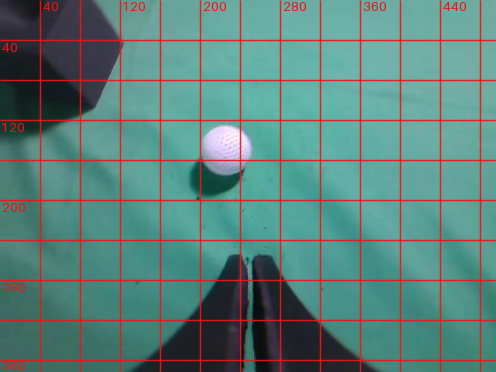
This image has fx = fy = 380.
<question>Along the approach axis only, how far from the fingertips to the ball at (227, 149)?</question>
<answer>16.9 cm in the pointing direction.</answer>
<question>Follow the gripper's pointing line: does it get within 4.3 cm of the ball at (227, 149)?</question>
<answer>Yes.</answer>
